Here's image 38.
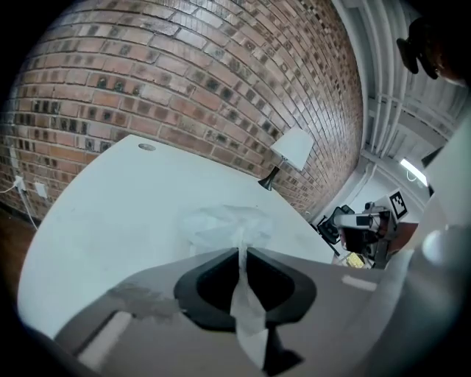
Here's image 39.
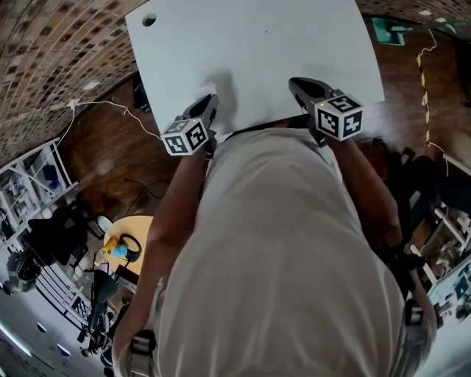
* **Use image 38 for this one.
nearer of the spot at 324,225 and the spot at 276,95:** the spot at 276,95
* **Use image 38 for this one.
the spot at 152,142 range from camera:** 33.2 centimetres
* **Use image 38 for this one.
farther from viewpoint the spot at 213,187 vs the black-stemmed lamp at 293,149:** the black-stemmed lamp at 293,149
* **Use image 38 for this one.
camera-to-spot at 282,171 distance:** 81.6 centimetres
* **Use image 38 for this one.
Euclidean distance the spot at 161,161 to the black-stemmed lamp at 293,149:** 54.2 centimetres
